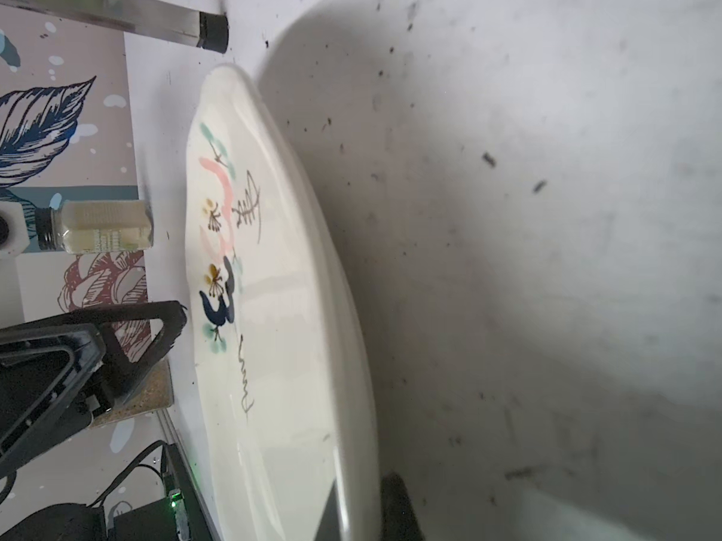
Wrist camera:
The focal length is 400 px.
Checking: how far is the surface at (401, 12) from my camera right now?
0.089 metres.
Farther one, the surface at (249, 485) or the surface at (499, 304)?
The surface at (249, 485).
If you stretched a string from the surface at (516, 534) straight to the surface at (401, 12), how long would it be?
0.106 metres.
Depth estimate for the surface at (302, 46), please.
0.130 metres.
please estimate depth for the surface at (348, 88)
0.110 metres.
